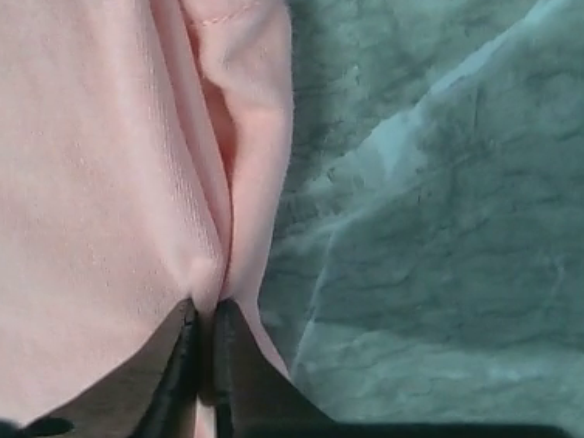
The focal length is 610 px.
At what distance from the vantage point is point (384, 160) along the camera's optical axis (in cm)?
12.9

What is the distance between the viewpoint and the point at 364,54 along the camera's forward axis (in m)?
0.120

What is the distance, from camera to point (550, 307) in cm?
13.6

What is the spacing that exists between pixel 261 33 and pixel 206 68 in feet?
0.041

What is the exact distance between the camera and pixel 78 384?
0.162 m

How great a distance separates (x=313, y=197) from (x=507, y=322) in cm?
5.2

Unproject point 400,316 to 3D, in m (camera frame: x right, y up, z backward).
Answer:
(0.025, -0.023, -0.146)

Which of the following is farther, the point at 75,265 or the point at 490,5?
the point at 75,265

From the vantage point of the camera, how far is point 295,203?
13.8cm

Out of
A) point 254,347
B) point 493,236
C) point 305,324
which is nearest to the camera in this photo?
point 254,347

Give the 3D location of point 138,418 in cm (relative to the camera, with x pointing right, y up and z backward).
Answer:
(-2.0, -2.6, -7.5)

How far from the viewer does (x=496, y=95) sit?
0.389 ft

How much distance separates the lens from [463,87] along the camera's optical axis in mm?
119

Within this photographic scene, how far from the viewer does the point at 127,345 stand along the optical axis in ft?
0.504

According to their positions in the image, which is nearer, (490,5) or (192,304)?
(490,5)

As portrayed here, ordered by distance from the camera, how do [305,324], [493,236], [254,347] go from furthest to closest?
[305,324]
[493,236]
[254,347]

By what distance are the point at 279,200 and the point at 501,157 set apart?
47 millimetres

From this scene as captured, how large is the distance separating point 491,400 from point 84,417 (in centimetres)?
10.8

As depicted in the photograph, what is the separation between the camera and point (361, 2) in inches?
4.57

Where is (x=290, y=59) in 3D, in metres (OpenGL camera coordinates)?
(-0.001, 0.031, -0.122)

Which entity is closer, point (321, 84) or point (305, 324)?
point (321, 84)

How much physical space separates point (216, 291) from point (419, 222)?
4.7 cm
